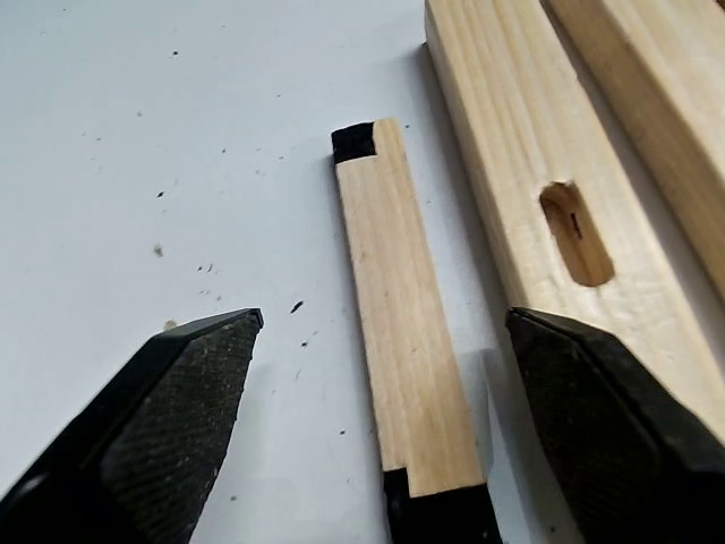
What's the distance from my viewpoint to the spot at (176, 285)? approx. 130 millimeters
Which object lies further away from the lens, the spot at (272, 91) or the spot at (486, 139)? the spot at (272, 91)
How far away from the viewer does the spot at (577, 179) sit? approx. 102 millimeters
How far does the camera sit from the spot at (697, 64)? approx. 107 millimeters
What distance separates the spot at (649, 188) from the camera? approx. 119 millimeters
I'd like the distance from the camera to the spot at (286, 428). approx. 108 millimeters
